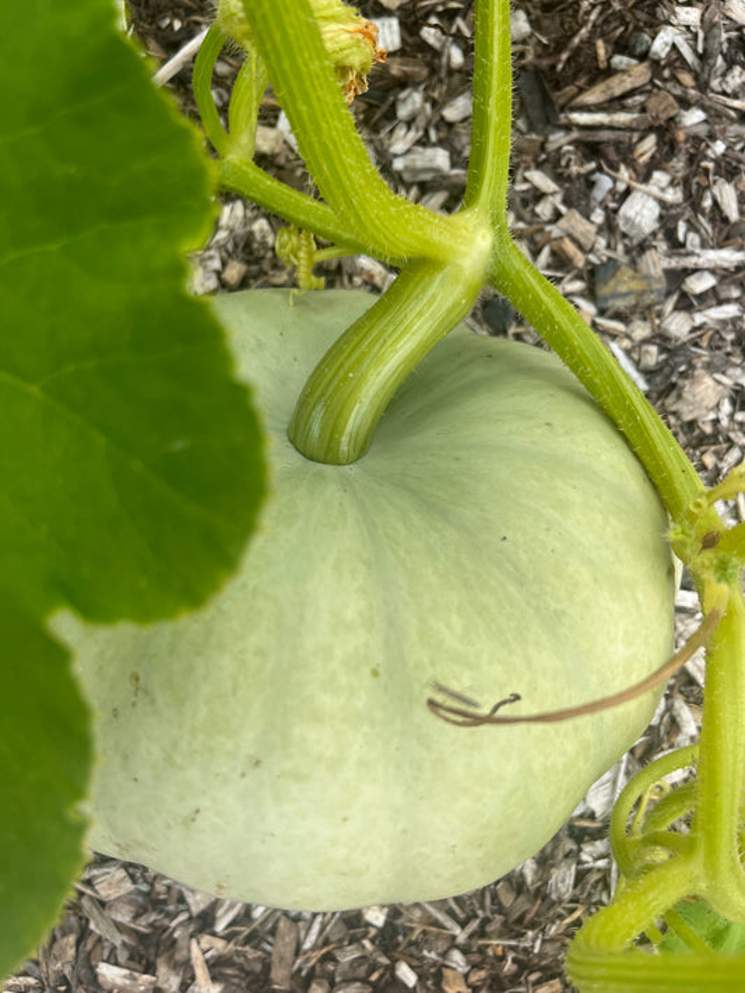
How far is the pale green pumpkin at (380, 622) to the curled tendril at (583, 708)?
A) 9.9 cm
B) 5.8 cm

A

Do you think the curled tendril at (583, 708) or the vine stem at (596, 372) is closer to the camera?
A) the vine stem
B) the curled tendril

B

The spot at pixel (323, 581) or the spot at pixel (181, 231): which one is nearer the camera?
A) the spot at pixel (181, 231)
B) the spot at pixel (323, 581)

A

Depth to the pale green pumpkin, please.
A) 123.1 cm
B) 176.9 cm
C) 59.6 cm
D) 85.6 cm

C

